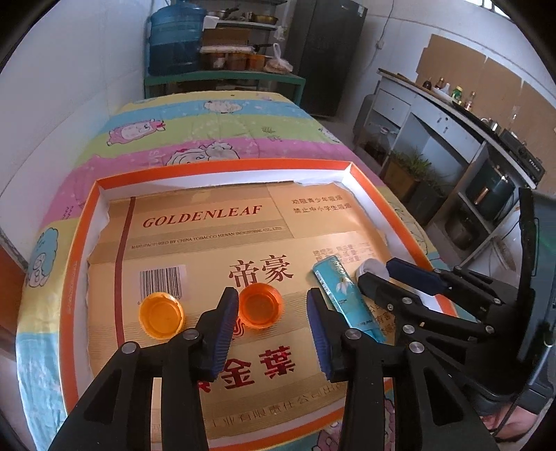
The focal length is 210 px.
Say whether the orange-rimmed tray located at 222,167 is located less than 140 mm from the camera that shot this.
no

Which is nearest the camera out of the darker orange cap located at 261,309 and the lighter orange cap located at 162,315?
the lighter orange cap

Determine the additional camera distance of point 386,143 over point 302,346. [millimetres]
1140 mm

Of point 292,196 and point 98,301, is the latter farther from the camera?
no

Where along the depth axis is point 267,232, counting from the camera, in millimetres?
189 mm

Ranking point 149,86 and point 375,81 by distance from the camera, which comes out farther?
point 375,81

